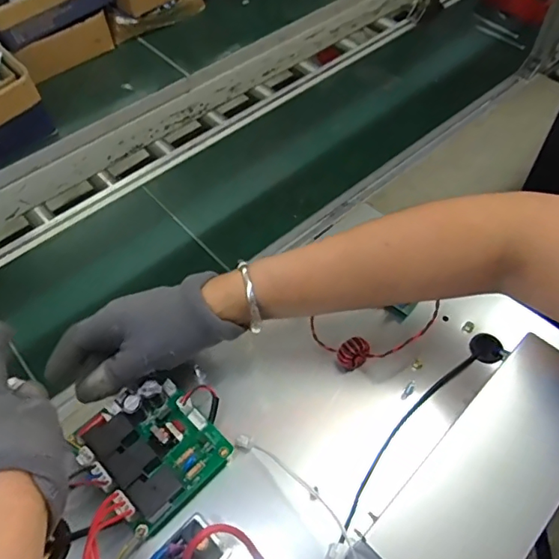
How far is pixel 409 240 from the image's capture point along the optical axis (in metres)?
0.36

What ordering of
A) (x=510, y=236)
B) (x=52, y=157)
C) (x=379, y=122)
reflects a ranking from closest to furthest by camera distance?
1. (x=510, y=236)
2. (x=52, y=157)
3. (x=379, y=122)

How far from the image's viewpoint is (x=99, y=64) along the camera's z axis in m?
0.59

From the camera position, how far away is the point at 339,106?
1285mm

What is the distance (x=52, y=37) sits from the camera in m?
0.55

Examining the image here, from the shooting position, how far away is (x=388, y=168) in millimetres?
1106

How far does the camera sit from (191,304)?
1.195ft

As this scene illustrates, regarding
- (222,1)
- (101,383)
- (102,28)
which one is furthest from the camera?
(222,1)

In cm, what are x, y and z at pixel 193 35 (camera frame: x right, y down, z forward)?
(-10.6, -30.1, 62.3)

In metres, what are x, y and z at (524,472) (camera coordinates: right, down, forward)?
(0.156, 0.123, 0.322)

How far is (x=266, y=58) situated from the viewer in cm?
63.1

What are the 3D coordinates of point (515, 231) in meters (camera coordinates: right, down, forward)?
(0.163, -0.033, 0.348)

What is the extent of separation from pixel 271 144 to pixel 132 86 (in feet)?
2.23

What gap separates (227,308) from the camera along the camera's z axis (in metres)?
0.37

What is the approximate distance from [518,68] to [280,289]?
4.137 feet

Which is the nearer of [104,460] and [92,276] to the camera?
[104,460]

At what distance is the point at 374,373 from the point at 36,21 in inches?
19.56

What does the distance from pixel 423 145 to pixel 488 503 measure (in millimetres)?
972

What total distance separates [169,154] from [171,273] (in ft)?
1.13

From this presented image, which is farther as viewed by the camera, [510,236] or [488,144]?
[488,144]

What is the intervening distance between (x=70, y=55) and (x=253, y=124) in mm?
653

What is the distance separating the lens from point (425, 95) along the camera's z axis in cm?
128.0

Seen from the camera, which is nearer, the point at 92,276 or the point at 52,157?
the point at 52,157
